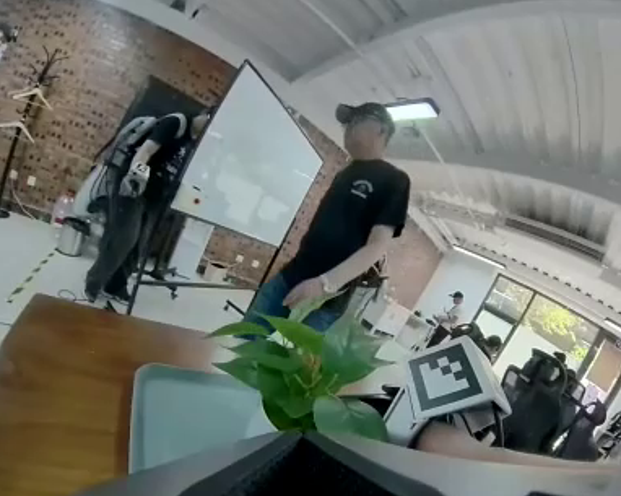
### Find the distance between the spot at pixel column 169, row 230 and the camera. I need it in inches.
around 82.9 inches

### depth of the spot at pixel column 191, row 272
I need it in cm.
around 268.8 centimetres

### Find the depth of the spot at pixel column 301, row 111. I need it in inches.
around 130.4 inches

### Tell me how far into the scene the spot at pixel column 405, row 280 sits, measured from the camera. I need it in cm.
around 534.4 centimetres

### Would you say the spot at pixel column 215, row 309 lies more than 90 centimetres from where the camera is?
yes

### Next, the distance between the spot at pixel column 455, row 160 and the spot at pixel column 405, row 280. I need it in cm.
around 306.8 centimetres

